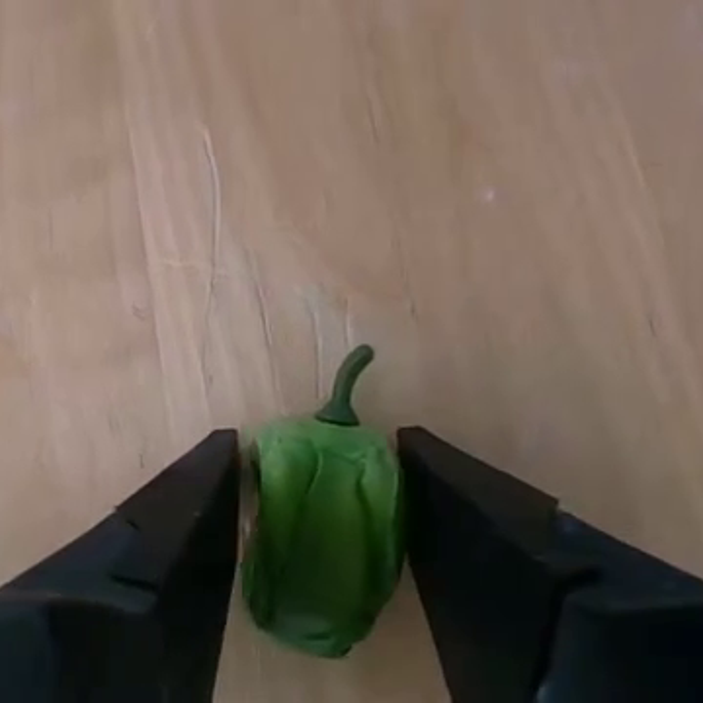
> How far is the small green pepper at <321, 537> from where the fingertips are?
Something like 2.5cm.
